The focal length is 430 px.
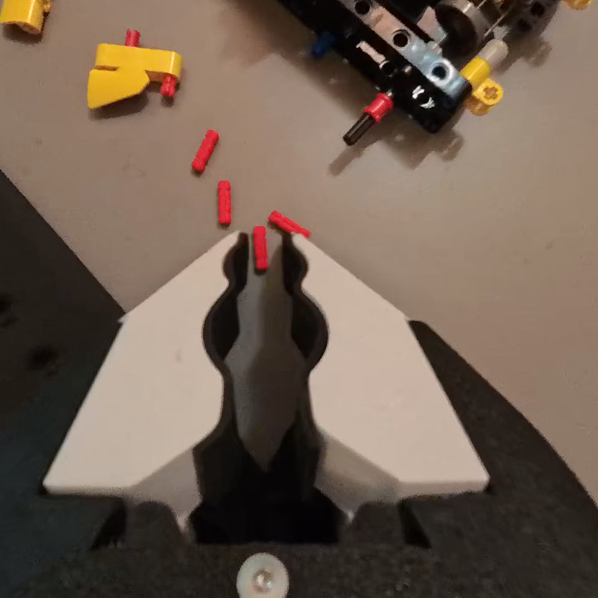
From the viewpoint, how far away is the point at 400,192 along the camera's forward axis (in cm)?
15.8

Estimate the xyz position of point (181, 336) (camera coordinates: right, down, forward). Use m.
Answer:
(-0.025, 0.008, 0.090)

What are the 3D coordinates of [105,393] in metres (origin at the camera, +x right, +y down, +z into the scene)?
(-0.035, 0.017, 0.077)

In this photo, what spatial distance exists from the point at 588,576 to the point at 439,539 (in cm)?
1.7

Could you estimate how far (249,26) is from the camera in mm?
159

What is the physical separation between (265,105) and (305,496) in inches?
5.51

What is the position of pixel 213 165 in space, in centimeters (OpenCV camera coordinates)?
(-3.2, -5.0, 15.6)

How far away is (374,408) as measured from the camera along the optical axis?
0.077 metres

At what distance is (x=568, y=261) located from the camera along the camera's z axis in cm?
15.9

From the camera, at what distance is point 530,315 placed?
15.7 cm

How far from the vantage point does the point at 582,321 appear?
0.518ft

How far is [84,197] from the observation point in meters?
0.154

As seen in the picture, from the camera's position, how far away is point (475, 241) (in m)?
0.158

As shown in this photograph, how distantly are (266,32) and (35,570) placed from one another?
0.566ft

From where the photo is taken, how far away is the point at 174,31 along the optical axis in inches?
6.22
